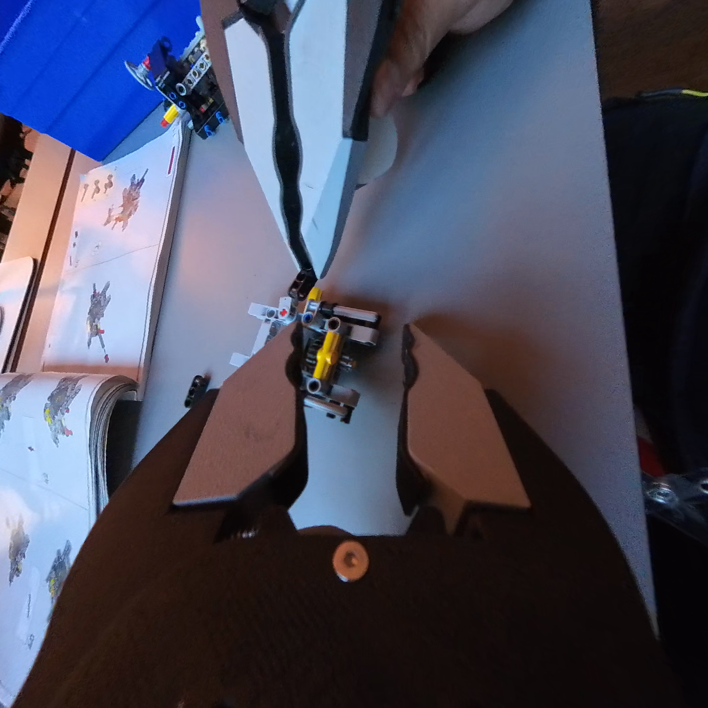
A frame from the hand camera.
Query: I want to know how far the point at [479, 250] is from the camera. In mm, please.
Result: 148 mm
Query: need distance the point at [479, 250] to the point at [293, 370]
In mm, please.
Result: 110 mm
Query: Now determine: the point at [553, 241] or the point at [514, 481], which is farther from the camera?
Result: the point at [553, 241]
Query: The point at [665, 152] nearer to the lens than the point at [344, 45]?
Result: no
